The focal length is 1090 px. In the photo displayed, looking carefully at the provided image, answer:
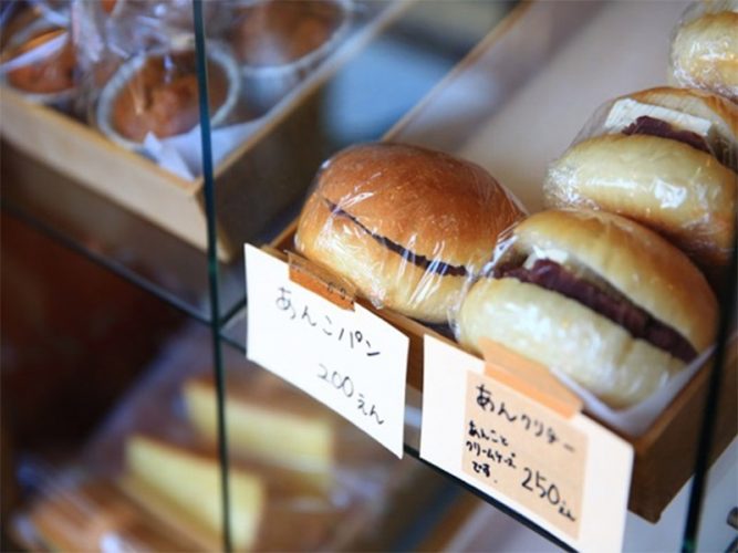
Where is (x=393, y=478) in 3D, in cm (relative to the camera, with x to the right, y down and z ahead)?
(3, 25, 133)

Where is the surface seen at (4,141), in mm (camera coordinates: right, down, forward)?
(-408, -152, 1226)

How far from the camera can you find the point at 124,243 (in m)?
1.10

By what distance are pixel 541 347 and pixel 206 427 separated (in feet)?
2.93

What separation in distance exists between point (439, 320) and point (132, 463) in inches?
33.1

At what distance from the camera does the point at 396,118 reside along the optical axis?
3.30ft

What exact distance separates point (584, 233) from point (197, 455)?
886mm

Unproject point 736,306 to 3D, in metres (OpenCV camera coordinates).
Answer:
(0.20, 0.02, 0.60)

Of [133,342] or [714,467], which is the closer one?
[714,467]

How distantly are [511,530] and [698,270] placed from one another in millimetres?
392

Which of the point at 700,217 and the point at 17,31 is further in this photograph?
the point at 17,31

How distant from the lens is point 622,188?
2.24 feet

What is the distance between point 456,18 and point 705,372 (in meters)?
0.53

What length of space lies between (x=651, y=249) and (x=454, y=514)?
27.0 inches

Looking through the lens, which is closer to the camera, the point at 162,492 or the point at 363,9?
the point at 363,9

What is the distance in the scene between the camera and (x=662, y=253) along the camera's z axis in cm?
64

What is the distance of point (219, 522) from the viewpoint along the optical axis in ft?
4.44

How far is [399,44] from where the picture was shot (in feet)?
3.50

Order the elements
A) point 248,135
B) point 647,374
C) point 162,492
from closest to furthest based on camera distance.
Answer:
point 647,374, point 248,135, point 162,492

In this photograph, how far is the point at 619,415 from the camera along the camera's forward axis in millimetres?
614

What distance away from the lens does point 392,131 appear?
984mm

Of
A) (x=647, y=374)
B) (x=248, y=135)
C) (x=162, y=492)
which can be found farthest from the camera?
(x=162, y=492)

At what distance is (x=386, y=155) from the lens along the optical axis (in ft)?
2.63
